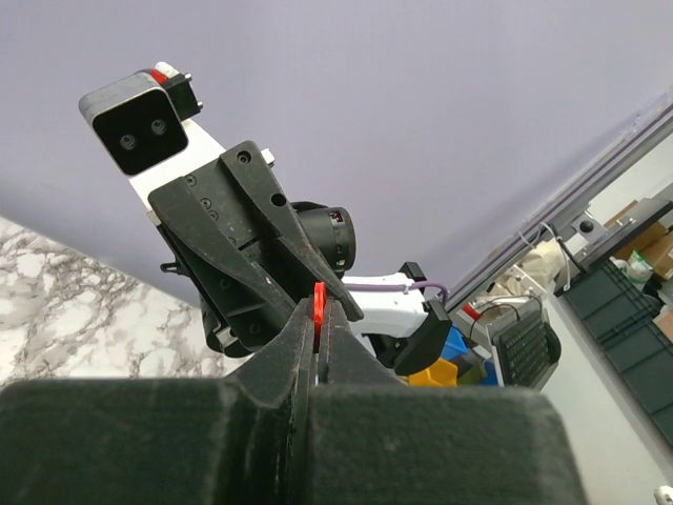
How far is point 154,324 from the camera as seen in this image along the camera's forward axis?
76.8cm

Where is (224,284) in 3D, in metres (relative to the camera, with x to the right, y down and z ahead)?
(-0.061, 0.014, 0.219)

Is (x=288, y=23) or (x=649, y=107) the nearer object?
(x=288, y=23)

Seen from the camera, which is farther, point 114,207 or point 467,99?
point 114,207

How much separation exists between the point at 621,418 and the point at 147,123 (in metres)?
2.574

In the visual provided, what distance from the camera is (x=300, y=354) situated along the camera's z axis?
0.094 metres

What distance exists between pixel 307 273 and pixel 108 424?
0.544 feet

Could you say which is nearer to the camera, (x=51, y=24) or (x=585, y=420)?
(x=51, y=24)

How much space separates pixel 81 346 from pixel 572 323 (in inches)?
104.59

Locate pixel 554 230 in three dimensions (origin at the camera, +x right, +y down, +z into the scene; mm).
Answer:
(393, -48, 747)

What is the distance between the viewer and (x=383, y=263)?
33.61 inches

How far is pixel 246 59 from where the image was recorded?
0.616m

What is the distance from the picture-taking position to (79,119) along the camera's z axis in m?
0.669

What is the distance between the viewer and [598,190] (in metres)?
0.731

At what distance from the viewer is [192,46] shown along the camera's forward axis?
605mm

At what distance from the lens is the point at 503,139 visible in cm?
70.0

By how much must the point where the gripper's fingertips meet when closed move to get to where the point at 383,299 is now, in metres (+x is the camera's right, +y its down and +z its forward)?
(0.054, 0.026, 0.296)

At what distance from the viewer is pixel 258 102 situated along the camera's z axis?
65.4 cm

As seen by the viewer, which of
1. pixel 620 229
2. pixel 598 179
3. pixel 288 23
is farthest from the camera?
pixel 598 179

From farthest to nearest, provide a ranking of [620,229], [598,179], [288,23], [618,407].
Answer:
[618,407] → [598,179] → [620,229] → [288,23]

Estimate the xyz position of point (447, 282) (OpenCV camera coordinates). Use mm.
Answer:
(234, 54, 891)

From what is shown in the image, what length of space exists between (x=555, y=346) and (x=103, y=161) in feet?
3.493

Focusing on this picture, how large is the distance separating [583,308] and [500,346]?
210.9 centimetres

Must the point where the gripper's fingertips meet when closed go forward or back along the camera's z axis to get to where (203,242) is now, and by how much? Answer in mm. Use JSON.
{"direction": "forward", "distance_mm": 56}

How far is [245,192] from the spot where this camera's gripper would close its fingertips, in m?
0.099

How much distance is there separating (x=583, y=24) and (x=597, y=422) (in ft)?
7.294

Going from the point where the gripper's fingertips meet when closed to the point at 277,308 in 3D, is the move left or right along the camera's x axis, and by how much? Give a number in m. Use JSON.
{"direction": "left", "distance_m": 0.023}
